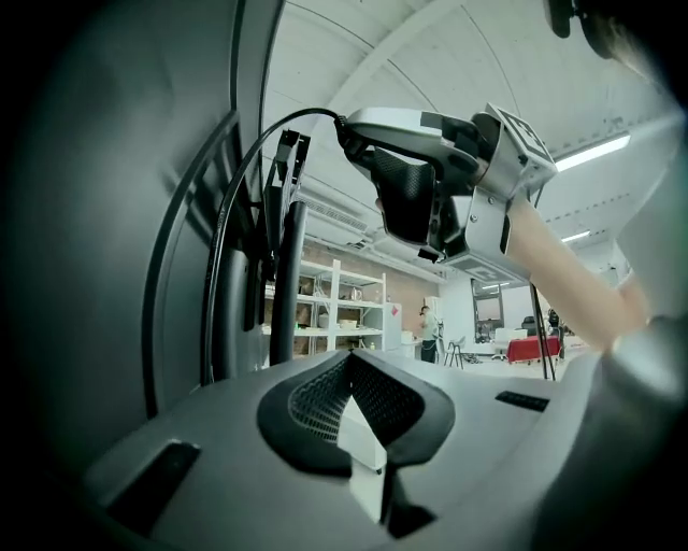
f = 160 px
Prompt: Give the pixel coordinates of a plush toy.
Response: There isn't a plush toy in this view.

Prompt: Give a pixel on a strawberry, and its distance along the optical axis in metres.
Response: I don't see a strawberry.

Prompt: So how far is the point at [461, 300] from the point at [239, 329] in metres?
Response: about 6.565 m

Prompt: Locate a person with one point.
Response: [431, 328]

